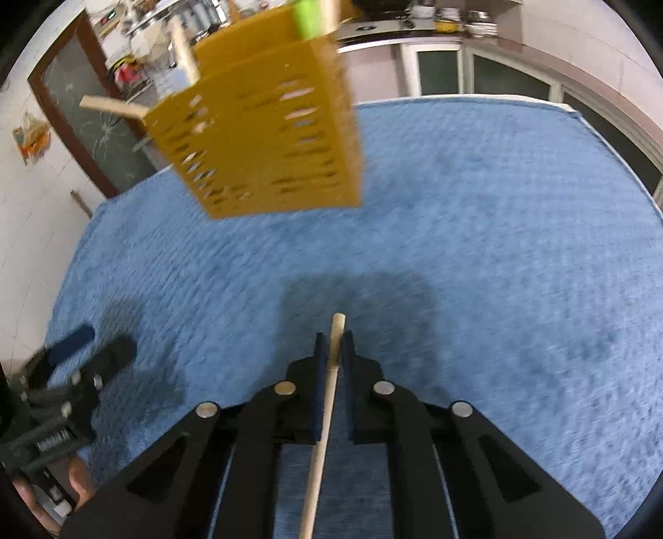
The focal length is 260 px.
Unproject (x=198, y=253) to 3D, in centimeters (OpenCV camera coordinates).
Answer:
(-12.4, -1.8, 21.3)

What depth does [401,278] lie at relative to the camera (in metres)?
0.154

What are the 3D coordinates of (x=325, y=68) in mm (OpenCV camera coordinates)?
(-3, -112, 107)

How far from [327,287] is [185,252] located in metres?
0.155

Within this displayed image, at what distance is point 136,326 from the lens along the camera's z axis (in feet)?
0.615

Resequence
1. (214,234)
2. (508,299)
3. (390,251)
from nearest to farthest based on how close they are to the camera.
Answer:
(508,299)
(390,251)
(214,234)

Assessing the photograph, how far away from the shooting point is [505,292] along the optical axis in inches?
5.17

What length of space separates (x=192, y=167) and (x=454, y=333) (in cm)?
22.7

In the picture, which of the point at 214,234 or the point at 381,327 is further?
the point at 214,234

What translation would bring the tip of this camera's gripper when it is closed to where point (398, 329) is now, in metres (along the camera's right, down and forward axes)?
(0.036, -0.005, 0.009)

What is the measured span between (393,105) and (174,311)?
0.354 m

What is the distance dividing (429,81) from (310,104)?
118.1cm

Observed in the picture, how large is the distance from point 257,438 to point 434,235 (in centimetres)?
15.8

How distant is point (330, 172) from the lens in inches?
6.80

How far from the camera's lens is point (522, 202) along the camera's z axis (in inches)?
6.35

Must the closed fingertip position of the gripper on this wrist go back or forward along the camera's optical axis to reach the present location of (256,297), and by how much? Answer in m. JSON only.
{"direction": "forward", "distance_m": 0.043}

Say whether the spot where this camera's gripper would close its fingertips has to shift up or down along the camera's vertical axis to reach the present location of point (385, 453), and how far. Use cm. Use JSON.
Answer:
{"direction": "down", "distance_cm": 5.5}

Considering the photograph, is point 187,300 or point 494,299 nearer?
point 494,299

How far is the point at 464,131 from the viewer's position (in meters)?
0.226

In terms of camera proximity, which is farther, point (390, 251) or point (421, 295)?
point (390, 251)

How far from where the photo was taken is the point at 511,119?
229mm

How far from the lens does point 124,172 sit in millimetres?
1266

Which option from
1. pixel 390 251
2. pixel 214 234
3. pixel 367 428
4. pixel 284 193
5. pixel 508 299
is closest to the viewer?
pixel 367 428

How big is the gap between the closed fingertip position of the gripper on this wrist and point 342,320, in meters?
0.012

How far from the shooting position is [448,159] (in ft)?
0.671

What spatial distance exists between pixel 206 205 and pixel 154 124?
9.7 centimetres

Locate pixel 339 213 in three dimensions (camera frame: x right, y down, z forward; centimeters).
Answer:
(0.6, -4.6, 19.6)
